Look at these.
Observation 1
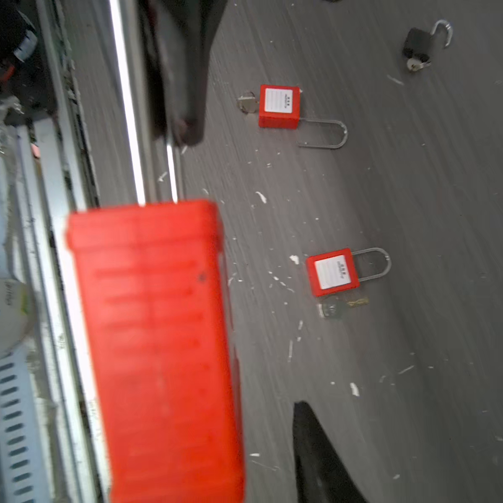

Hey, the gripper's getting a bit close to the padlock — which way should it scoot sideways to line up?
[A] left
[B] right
B
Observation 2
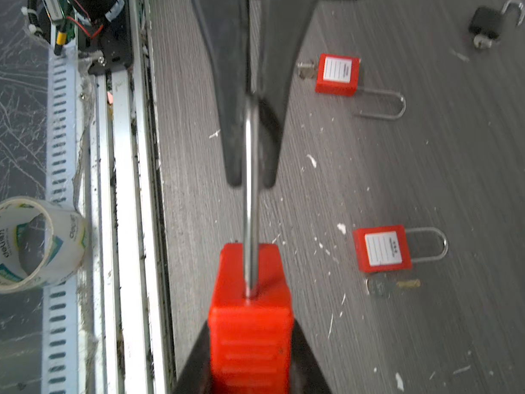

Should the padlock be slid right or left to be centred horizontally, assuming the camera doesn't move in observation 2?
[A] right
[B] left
B
